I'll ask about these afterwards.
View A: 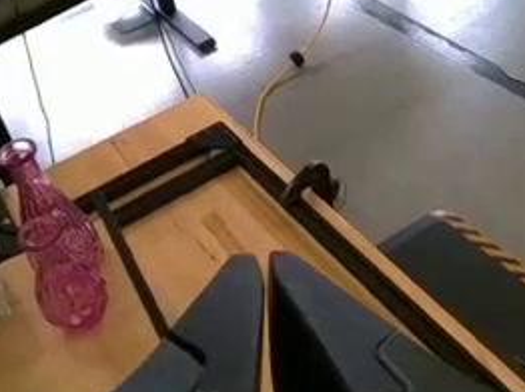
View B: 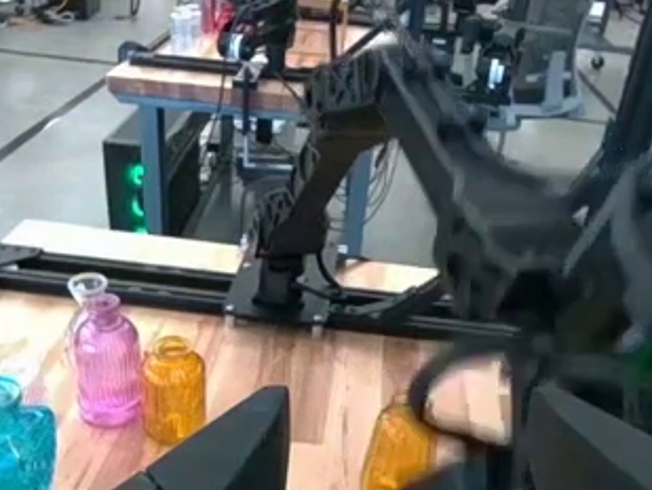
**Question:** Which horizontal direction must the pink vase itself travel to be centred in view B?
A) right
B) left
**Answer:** A

